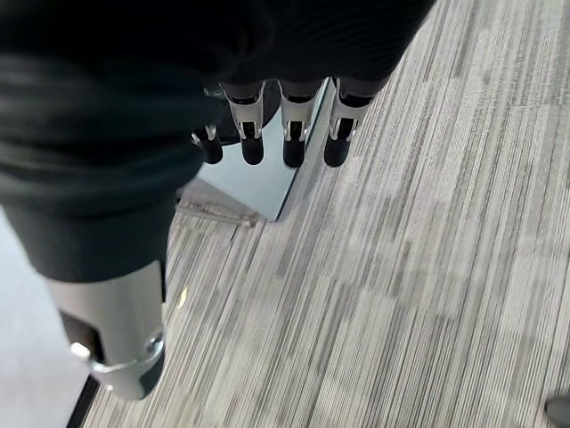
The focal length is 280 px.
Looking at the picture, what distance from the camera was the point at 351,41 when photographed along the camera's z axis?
7.8cm

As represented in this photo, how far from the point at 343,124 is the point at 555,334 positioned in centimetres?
52.2

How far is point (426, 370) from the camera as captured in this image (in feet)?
1.661

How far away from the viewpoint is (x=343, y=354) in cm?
60.3

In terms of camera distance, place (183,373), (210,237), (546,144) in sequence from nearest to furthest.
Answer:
(546,144)
(183,373)
(210,237)

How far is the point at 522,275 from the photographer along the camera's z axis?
0.467 metres

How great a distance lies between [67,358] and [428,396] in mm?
1057

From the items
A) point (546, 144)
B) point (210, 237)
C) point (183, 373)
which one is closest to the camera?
point (546, 144)

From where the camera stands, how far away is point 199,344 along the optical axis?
87.8 cm

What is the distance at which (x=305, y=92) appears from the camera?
0.132 m

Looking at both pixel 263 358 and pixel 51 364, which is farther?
pixel 51 364

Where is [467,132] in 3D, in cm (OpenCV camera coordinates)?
(41.3, -20.1, 59.8)

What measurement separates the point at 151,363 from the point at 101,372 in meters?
0.011

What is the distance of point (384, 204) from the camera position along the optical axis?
654 mm

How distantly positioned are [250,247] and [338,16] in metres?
0.819

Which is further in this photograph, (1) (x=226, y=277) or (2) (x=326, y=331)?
(1) (x=226, y=277)

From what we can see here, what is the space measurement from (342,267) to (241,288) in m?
0.324

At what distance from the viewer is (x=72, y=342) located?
0.198 feet

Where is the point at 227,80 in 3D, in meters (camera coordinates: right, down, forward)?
(-0.014, -0.045, 0.086)

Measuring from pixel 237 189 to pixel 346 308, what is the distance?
0.365 meters

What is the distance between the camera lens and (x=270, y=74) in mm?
92

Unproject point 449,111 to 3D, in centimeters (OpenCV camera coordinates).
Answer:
(39.9, -26.2, 63.5)

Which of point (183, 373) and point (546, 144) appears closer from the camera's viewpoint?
point (546, 144)
